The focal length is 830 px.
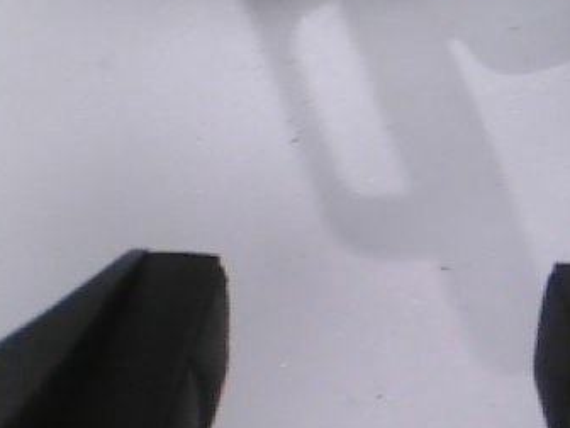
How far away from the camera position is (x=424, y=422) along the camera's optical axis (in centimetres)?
34.4

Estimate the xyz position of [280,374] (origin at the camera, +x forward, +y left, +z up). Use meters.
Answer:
(0.368, 0.001, -0.068)

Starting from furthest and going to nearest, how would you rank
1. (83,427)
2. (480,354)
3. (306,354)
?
(306,354), (480,354), (83,427)

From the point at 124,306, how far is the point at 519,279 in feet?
0.835

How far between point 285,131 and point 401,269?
0.081 m

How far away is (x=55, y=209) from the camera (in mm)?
417

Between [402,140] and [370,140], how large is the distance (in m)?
0.015

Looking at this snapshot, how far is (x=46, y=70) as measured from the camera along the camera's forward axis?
1.399 feet

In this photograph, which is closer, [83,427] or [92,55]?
[83,427]

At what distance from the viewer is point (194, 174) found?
1.281 ft

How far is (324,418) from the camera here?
14.15 inches

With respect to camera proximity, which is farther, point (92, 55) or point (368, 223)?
point (92, 55)

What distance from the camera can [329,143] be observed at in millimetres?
367

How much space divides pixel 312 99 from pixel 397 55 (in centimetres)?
4.3

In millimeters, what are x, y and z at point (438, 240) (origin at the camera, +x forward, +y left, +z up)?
(346, -64, -11)

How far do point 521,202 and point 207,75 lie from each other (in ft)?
0.516

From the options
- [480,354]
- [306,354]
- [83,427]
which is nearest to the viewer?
[83,427]

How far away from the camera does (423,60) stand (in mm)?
354

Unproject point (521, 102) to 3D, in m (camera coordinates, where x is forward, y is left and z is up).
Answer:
(0.336, -0.098, 0.046)

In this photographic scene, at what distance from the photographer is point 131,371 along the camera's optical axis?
9.4 centimetres

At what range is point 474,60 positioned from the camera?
0.345 m

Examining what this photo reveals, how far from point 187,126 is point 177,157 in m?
0.015

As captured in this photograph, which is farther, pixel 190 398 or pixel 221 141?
pixel 221 141
